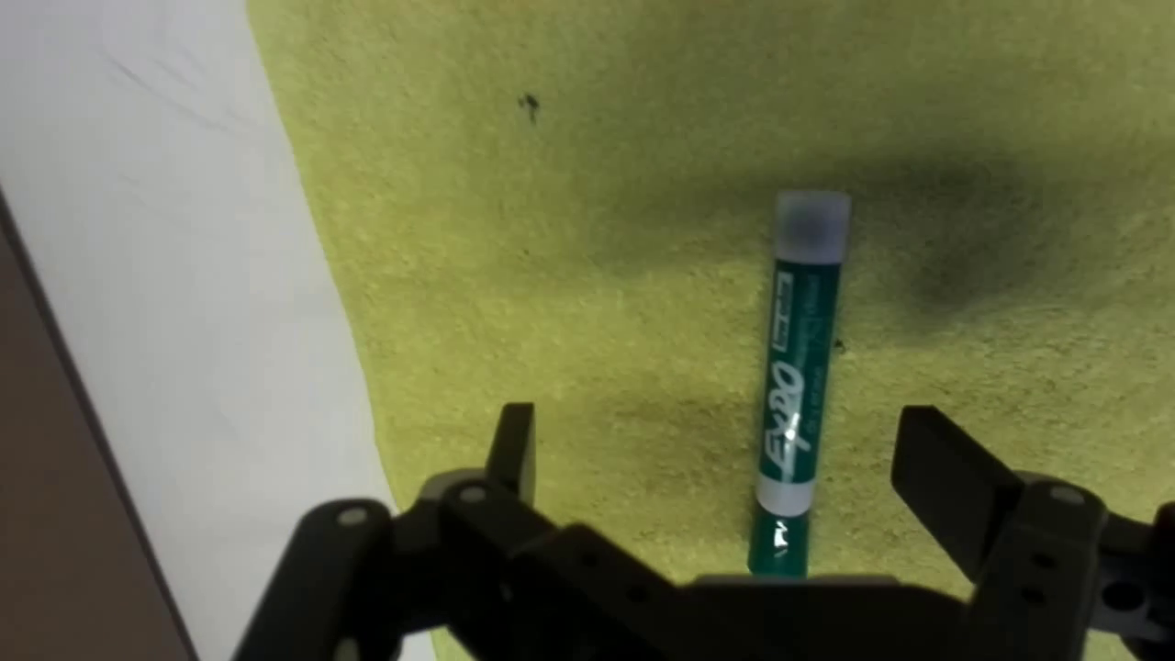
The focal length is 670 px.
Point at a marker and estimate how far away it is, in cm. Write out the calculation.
Location: (813, 212)
Opposite edges: (766, 379), (825, 386)
Size in pixels = sqrt((825 - 766)**2 + (386 - 379)**2) = 59 px
True size ~ 1.7 cm
Depth = focal length * true size / size in pixels = 670 * 1.7 / 59 = 19.3 cm
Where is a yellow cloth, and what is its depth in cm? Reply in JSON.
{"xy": [544, 240], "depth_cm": 20.2}
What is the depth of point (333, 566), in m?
0.095
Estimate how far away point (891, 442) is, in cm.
20.2
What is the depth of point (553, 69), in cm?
18.7
